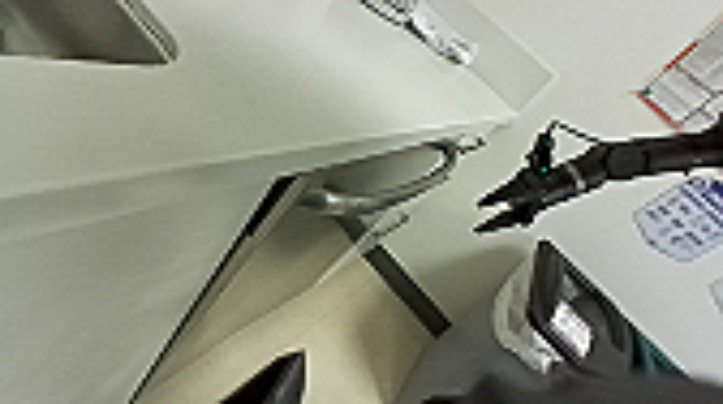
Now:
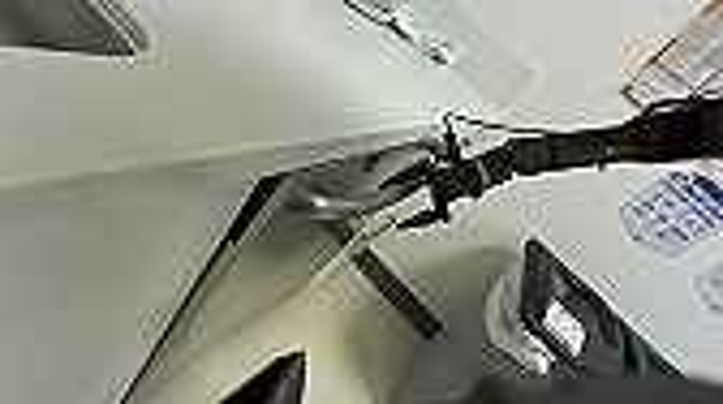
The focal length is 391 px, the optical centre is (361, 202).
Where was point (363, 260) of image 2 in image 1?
[375, 255]
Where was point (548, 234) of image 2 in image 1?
[559, 235]
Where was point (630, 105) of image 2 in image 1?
[649, 109]
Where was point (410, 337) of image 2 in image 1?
[419, 333]
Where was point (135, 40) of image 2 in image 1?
[165, 48]
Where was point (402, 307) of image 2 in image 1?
[411, 303]
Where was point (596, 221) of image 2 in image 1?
[608, 224]
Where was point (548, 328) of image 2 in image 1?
[553, 329]
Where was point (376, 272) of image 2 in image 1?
[386, 268]
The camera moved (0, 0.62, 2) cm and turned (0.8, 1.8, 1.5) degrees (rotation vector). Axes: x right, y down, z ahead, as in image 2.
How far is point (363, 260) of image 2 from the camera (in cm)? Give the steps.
Match in image 1: (375, 255)
Lens distortion: small
Without the rotation = (375, 255) rotated by (-0.8, -1.8, -1.5) degrees = (364, 260)
Shift in x = 364 - 363 = 1 px, too small to triangulate
Depth ≈ 168.5 cm
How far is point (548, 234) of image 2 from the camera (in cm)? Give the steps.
Match in image 1: (559, 235)
Lens distortion: small
Without the rotation = (559, 235) rotated by (-0.8, -1.8, -1.5) degrees = (545, 235)
Shift in x = 545 - 548 = -3 px, too small to triangulate
Depth ≈ 134.4 cm
